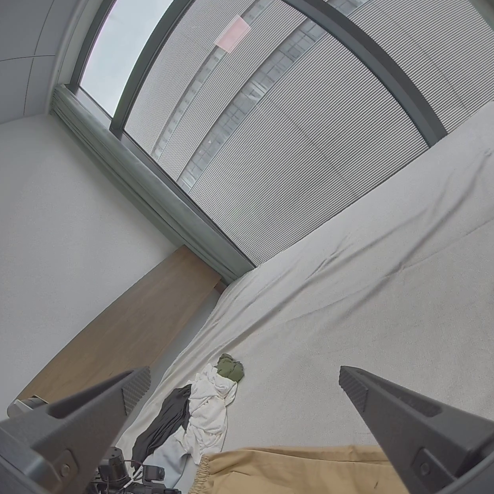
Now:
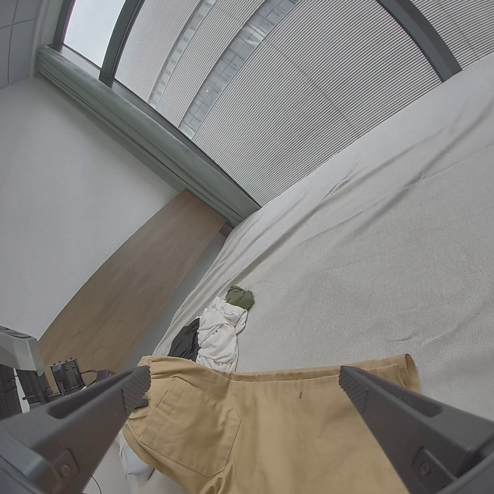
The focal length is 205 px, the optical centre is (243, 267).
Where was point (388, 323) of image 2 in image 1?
[358, 416]
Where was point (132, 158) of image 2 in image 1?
[134, 210]
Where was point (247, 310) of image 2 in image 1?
[237, 382]
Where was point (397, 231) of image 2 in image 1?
[375, 325]
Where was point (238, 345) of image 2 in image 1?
[227, 418]
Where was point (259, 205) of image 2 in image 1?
[253, 265]
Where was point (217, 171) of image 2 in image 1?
[214, 231]
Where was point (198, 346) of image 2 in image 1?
[189, 414]
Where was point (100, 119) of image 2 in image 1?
[107, 168]
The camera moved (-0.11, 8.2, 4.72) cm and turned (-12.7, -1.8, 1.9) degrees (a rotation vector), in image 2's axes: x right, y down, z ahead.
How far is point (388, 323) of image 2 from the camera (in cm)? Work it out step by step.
Same point in image 1: (358, 416)
Lens distortion: too large to triangulate
Depth by eye ≈ 21.6 cm
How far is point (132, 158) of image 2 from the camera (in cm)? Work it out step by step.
Same point in image 1: (134, 210)
Lens distortion: too large to triangulate
Depth by eye ≈ 128.3 cm
